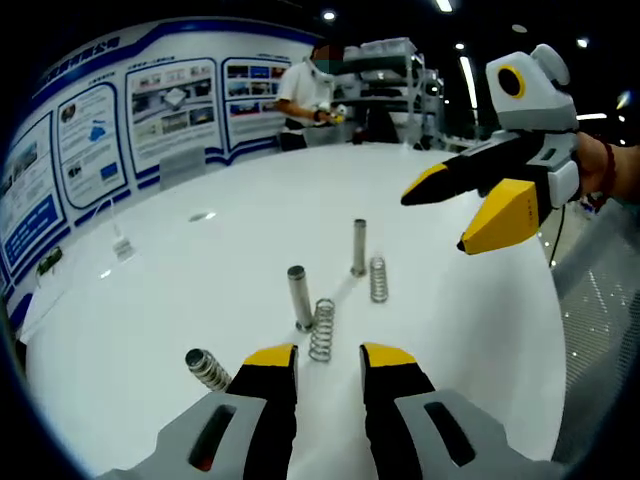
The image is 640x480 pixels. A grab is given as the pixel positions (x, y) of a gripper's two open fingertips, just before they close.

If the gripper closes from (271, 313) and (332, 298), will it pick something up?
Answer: Yes

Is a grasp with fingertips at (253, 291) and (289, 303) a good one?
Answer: No

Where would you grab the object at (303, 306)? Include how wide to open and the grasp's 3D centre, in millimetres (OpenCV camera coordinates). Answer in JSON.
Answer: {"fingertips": [[278, 307], [325, 299]], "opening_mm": 34, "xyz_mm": [-17, 42, 148]}

